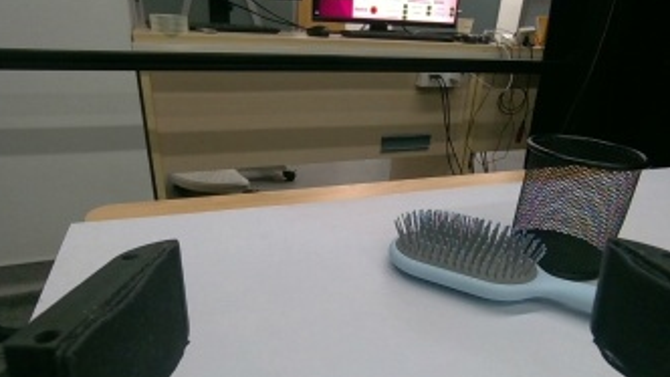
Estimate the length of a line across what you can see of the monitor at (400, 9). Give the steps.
Physical size ≈ 60.0 cm
Endpoints: (313, 9), (457, 9)
Size in pixels = 457 - 313 = 144 px
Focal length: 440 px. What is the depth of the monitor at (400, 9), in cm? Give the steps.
Distance from the camera = focal length * physical size / size in pixels = 440 * 60.0 / 144 = 183.3 cm
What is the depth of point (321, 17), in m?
1.69
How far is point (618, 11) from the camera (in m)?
1.32
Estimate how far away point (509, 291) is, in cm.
31.1
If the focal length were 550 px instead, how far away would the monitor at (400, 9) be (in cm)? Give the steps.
Distance from the camera = focal length * physical size / size in pixels = 550 * 60.0 / 144 = 229.2 cm
